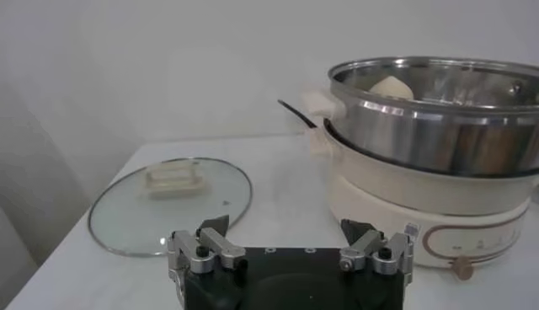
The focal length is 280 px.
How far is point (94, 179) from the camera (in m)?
0.75
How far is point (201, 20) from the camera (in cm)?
59.1
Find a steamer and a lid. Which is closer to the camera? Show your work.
Steamer: pixel (438, 109), depth ≈ 26.4 cm
Lid: pixel (173, 202), depth ≈ 48.1 cm
Depths: 26.4 < 48.1
Closer: steamer
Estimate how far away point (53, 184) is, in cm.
75.4
